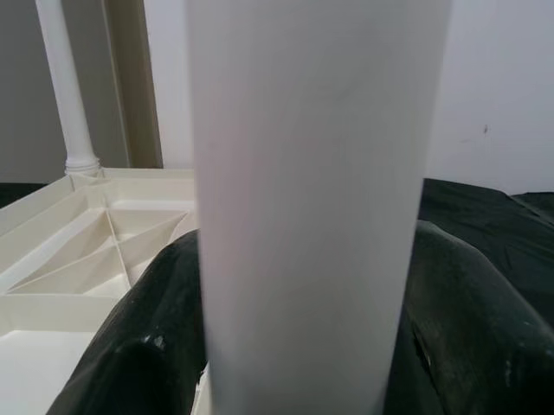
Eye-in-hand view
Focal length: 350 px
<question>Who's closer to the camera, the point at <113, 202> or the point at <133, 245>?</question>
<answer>point at <133, 245></answer>
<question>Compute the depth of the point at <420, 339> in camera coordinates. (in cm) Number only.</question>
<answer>6.5</answer>
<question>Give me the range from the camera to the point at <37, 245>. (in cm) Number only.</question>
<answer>41.3</answer>
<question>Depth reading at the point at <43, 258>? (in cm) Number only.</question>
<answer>39.5</answer>
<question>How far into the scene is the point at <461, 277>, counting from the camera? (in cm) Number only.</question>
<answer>6.2</answer>
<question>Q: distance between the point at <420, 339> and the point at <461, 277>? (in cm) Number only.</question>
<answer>1.4</answer>
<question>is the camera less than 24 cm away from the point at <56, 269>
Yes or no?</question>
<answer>no</answer>
